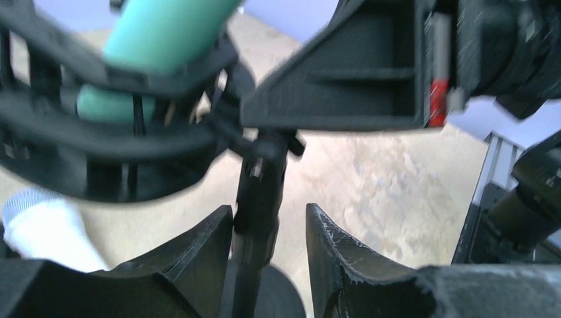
If the robot turns its camera a little to the right, does the green microphone at (166, 32) move toward the middle of the view?
No
Looking from the camera, on which side of the white microphone at (45, 235) would you fail to find the green microphone at (166, 32), left or right?
Left
Using screen coordinates where y increases downward, is the dy needed to move a cursor from the green microphone at (166, 32) to the white microphone at (45, 235) positive or negative?
Positive
If I push the white microphone at (45, 235) from its left side, will it move away from the centre or toward the centre of the photo?
Toward the centre
If objects were handed over in order from the top of the image to the bottom, which of the white microphone at (45, 235) or the green microphone at (166, 32) would be handed over last?
The white microphone
